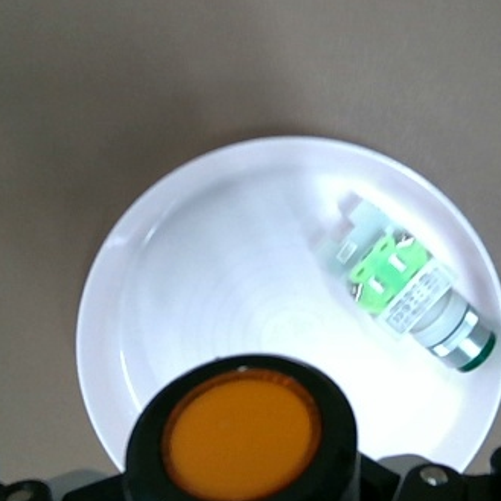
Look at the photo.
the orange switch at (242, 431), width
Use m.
0.027 m
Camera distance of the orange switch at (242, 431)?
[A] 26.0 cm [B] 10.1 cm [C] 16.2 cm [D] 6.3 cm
B
